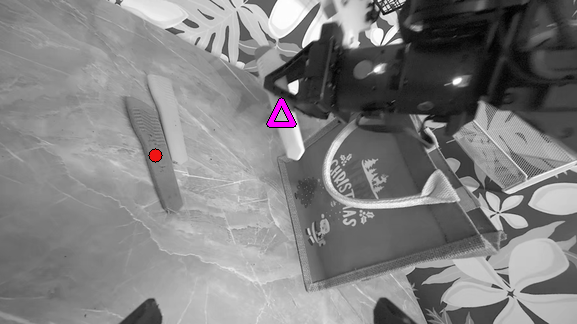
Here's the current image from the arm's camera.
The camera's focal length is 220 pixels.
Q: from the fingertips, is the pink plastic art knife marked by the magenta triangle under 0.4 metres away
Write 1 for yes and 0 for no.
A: 1
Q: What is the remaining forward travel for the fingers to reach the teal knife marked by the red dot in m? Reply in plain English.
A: The teal knife marked by the red dot is 0.203 metres ahead.
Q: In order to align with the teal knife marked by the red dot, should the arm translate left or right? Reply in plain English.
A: Hmm, left.
